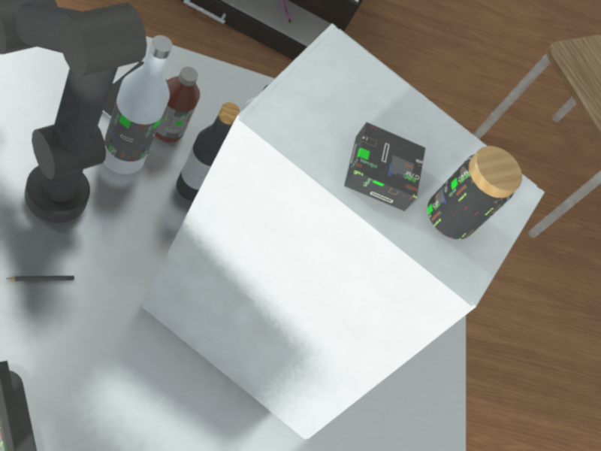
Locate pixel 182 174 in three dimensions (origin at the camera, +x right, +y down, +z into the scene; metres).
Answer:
(-0.200, -0.087, 1.506)

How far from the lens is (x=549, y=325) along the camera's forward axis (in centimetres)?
269.7

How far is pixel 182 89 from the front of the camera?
147.6 cm

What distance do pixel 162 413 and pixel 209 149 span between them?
41.6cm

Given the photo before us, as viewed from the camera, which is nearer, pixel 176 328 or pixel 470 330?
pixel 176 328

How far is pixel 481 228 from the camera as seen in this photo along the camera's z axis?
1.04m

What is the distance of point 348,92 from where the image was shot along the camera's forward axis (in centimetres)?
107.1

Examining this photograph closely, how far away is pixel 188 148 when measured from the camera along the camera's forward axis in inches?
62.57

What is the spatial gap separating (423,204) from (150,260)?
0.58 meters

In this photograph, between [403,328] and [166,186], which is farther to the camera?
[166,186]

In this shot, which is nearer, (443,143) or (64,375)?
(443,143)

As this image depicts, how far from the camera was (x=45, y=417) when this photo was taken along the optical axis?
127.4cm

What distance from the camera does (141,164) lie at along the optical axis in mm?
1522

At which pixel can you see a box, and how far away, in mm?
(385, 167), 992 mm

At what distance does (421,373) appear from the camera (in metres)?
1.53

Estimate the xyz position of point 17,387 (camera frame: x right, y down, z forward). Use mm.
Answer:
(-404, 231, 1271)

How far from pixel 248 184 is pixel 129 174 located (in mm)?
518

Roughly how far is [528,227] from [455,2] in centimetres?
94.0
